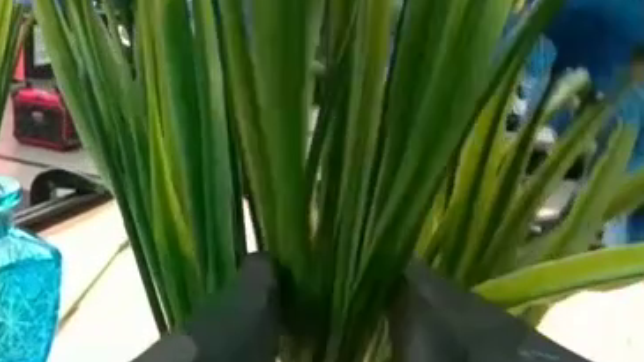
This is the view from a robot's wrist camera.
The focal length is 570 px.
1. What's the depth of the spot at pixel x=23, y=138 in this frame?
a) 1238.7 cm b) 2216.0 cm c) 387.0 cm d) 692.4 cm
c
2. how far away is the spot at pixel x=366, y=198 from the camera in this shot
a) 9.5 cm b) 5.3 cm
a
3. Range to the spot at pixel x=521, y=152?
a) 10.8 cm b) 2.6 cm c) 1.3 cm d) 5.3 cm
a
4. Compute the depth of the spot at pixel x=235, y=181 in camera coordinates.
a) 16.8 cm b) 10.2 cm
b
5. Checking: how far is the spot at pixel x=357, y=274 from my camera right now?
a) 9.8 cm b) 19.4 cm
a
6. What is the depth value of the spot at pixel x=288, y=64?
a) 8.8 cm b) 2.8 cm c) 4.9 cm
a
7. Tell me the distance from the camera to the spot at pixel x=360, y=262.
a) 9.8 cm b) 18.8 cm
a
